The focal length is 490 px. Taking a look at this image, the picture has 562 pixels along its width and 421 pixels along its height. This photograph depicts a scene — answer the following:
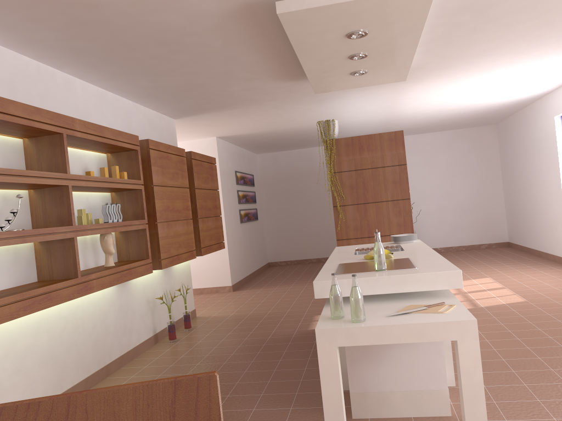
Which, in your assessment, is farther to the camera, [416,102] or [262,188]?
[262,188]

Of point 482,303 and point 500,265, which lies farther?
point 500,265

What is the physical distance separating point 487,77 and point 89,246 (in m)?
4.64

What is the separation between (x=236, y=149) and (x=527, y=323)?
5972 millimetres

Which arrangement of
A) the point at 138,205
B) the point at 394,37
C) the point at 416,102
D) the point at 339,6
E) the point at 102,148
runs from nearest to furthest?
the point at 339,6 → the point at 394,37 → the point at 102,148 → the point at 138,205 → the point at 416,102

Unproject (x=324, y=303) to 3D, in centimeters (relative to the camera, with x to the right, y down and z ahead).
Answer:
(54, 117, 612)

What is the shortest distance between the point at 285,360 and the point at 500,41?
3313mm

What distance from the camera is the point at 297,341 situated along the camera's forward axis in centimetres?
451

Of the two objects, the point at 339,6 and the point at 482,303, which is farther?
the point at 482,303

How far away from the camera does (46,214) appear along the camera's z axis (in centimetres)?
320

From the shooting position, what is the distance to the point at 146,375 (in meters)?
3.97

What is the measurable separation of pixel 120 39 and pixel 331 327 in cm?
239

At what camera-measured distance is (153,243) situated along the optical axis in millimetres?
4443

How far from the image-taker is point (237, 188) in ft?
28.9

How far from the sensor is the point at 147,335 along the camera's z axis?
480 centimetres

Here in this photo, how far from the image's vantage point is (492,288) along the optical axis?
5953mm

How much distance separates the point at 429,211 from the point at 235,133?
186 inches

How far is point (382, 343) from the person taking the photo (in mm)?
2269

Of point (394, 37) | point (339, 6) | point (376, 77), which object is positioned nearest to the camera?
point (339, 6)

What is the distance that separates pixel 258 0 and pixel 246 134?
490 cm

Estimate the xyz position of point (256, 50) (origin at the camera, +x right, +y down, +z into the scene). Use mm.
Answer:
(-196, -1260, 3820)

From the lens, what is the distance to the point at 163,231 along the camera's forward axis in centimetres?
455

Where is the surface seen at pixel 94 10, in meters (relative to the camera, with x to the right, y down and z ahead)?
(-1.08, -1.16, 2.83)
